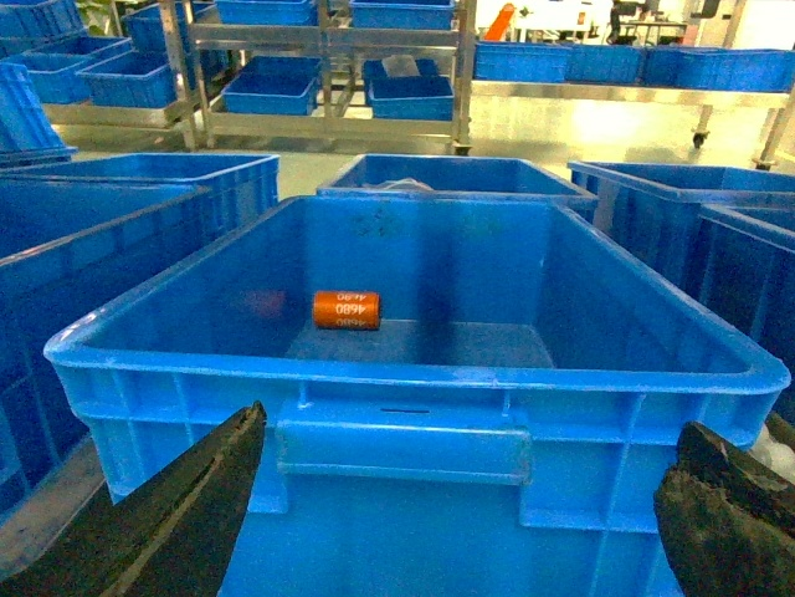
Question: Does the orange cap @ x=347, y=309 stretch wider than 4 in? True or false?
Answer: false

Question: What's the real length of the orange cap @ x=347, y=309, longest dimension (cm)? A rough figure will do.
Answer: ~8 cm

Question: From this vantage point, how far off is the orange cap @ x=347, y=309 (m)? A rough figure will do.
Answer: ~0.60 m

